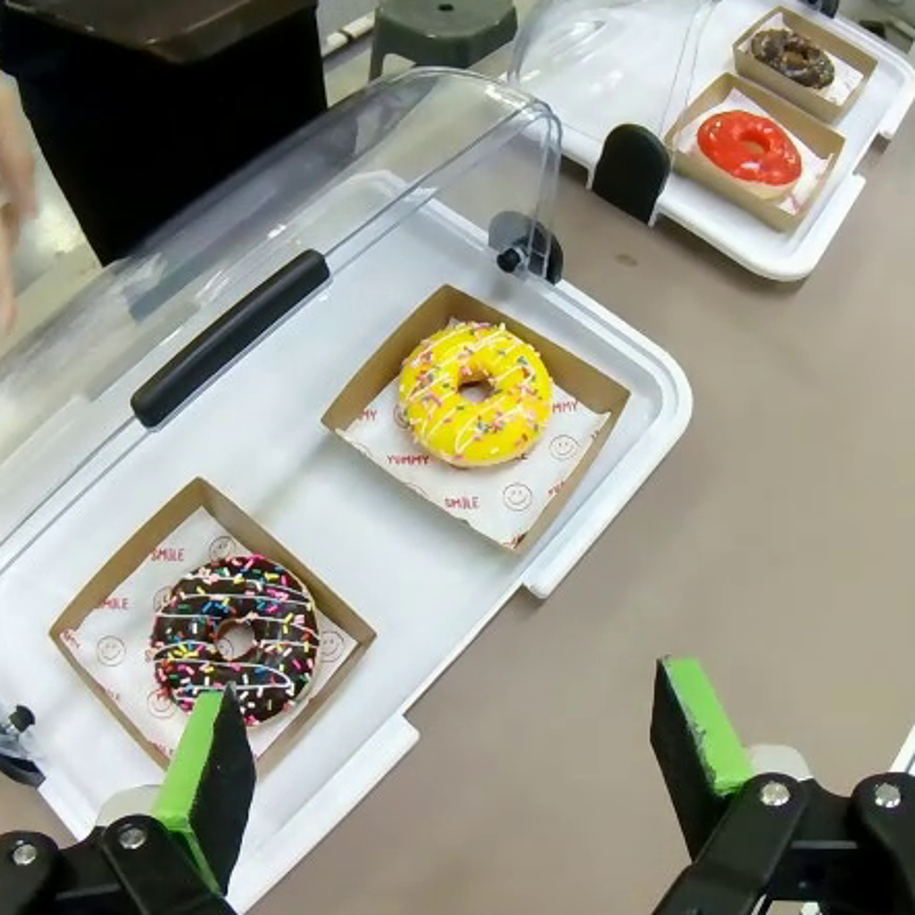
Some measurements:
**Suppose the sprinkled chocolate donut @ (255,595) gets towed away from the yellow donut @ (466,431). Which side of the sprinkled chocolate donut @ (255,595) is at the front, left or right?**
left

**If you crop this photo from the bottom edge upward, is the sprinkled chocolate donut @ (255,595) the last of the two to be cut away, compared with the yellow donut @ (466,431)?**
no

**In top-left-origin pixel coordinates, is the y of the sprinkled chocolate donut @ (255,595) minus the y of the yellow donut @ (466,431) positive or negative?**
positive

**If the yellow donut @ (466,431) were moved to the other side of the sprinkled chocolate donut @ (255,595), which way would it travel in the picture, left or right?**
left

